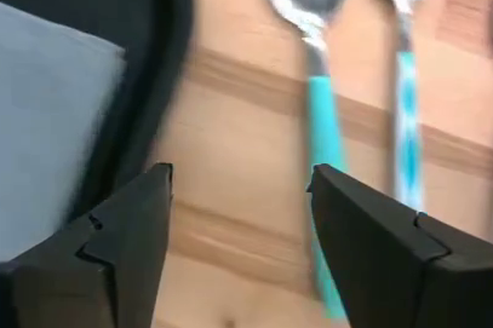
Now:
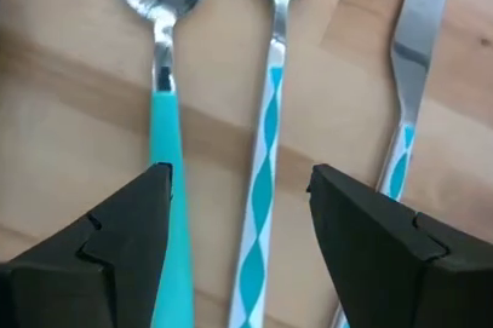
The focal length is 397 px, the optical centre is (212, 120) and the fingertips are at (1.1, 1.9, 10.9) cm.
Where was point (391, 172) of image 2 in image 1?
out of view
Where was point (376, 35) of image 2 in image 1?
[481, 26]
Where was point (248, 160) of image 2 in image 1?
[391, 137]
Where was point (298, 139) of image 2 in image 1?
[432, 116]
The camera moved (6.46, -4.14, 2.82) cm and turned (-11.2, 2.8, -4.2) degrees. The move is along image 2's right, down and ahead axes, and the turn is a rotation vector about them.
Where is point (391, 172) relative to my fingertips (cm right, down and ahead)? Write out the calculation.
Same point in image 1: out of view, so can't triangulate
Estimated depth: about 16.6 cm
Right of the camera = (x - centre x) * depth / focal length = (391 - 212) * 16.6 / 397 = 7.5 cm
Down from the camera = (y - centre y) * depth / focal length = (172 - 120) * 16.6 / 397 = 2.2 cm
From the fingertips = (right, down, depth) - fingertips = (7.5, 2.2, 16.6) - (1.1, 1.9, 10.9) = (6.4, 0.3, 5.7) cm
Would closing now pinch that exact spot? no
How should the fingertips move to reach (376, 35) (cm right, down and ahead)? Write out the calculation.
Same point in image 1: (481, 26)
Lens distortion: small
With the camera's turn undone = (481, 26) rotated by (11.2, -2.8, 4.2) degrees = (478, -36)
Disparity in x = 478 - 376 = 102 px
Pixels from centre = 478 - 212 = 266 px
Depth = (focal length * move right - pixels from centre * move ahead) / disparity = (397 * 6.46 - 266 * 2.82) / 102 = (2564.62 - 750.12) / 102 = 1814.5 / 102 = 17.8 cm
Right of the camera = (x - centre x) * depth / focal length = (376 - 212) * 17.8 / 397 = 7.4 cm
Down from the camera = (y - centre y) * depth / focal length = (35 - 120) * 17.8 / 397 = -3.8 cm
From the fingertips = (right, down, depth) - fingertips = (7.4, -3.8, 17.8) - (1.1, 1.9, 10.9) = (6.3, -5.7, 6.9) cm
Would closing now pinch that exact spot? no
